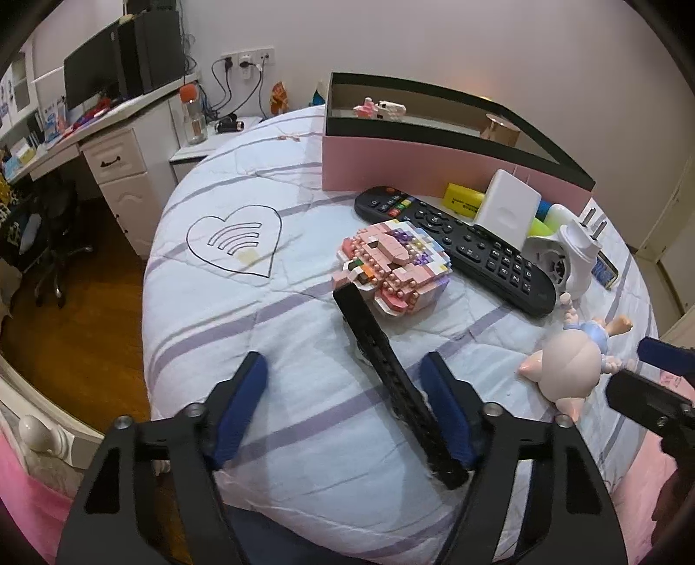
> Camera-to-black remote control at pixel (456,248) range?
approx. 14.9 cm
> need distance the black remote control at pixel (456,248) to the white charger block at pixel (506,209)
approx. 5.4 cm
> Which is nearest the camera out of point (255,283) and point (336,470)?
point (336,470)
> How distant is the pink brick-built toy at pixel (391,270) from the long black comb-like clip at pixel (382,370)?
approx. 4.6 cm
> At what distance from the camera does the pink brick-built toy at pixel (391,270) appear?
approx. 12.4 cm
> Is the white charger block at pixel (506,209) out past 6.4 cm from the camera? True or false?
true
